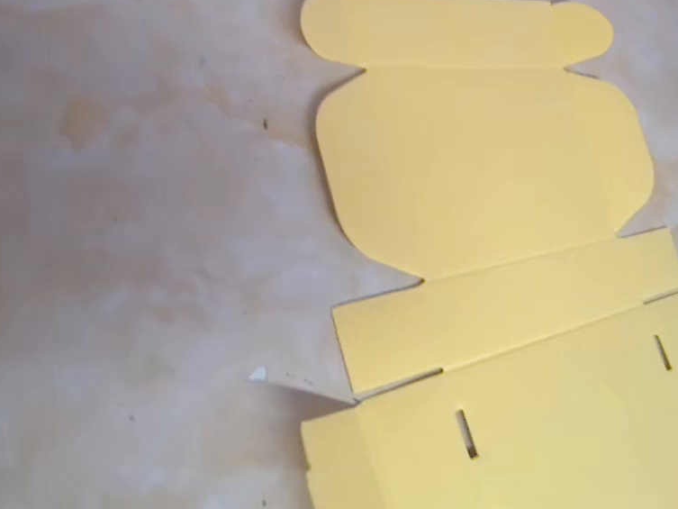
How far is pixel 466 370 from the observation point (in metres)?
0.279

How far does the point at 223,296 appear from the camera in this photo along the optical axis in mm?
246

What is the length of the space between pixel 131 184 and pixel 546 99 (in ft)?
0.768

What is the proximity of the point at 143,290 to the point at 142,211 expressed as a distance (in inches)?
1.15

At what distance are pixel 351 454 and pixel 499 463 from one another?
0.074m

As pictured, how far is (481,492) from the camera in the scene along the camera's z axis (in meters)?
0.264

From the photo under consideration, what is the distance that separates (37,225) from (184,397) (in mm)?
76

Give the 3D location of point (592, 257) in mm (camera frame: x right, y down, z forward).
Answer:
(144, 2, 330)

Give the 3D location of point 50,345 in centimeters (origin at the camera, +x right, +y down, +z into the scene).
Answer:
(-9.6, 2.9, 21.9)

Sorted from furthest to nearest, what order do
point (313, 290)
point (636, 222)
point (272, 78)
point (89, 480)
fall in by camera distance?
1. point (636, 222)
2. point (272, 78)
3. point (313, 290)
4. point (89, 480)

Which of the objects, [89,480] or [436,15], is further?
[436,15]

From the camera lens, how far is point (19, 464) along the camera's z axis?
0.675ft

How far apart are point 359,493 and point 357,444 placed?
0.018 metres

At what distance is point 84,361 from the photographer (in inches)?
8.70

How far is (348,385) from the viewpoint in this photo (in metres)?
0.254

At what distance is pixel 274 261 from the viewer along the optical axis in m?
0.258

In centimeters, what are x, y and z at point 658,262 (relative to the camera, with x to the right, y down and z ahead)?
(19.6, 0.5, 35.2)

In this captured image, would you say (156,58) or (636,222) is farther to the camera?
(636,222)

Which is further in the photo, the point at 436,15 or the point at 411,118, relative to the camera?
the point at 436,15

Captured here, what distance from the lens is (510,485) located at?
0.270 metres

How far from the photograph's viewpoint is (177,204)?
25.0cm

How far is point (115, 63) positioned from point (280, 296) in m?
0.108

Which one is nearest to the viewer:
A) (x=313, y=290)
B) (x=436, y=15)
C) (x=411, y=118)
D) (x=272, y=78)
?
(x=313, y=290)
